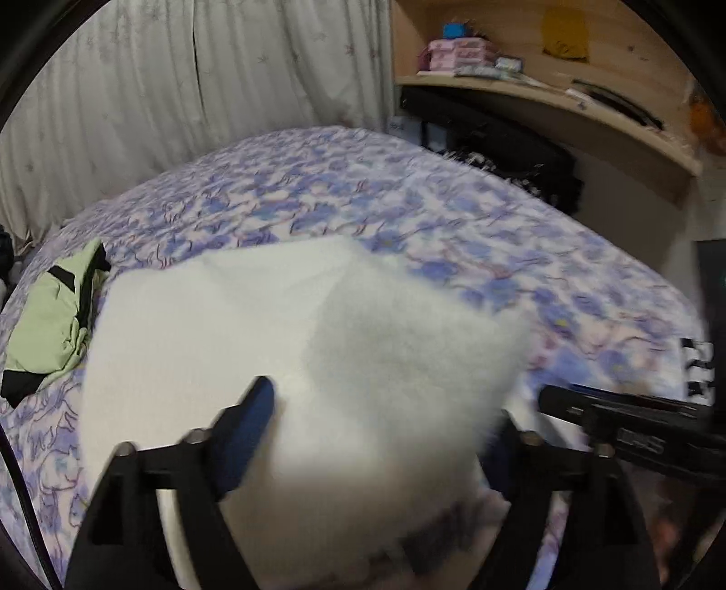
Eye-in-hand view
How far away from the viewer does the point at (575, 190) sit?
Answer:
70.3 cm.
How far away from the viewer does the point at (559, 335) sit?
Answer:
20.7 cm.
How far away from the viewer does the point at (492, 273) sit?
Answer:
28.4 cm.
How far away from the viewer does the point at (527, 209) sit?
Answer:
40.7 cm.
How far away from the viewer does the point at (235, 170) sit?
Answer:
62.2 cm.
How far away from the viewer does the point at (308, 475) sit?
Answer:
11.9 cm.
